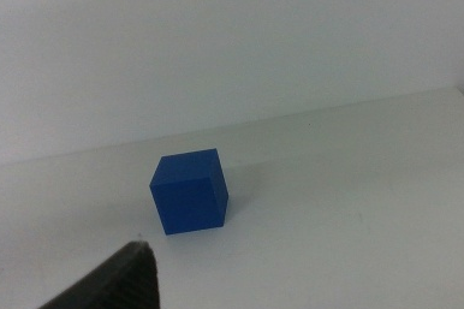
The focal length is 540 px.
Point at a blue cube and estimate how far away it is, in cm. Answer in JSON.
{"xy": [189, 191], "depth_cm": 44.6}
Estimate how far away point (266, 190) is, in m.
0.513
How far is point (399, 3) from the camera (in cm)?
61.7
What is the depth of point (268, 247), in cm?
43.4
